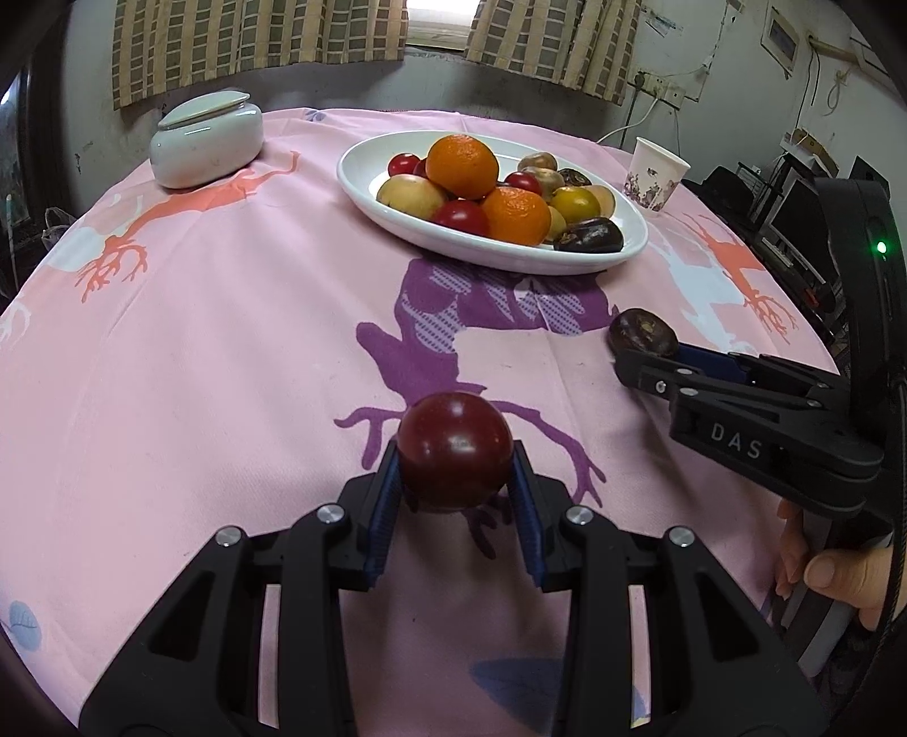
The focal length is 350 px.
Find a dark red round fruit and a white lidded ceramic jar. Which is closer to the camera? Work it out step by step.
Dark red round fruit: at (456, 449), depth ≈ 9.8 cm
White lidded ceramic jar: at (204, 140), depth ≈ 21.8 cm
Comparison: 9.8 < 21.8
Closer: dark red round fruit
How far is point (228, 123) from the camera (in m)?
0.228
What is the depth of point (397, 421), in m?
0.135
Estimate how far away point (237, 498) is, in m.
0.102
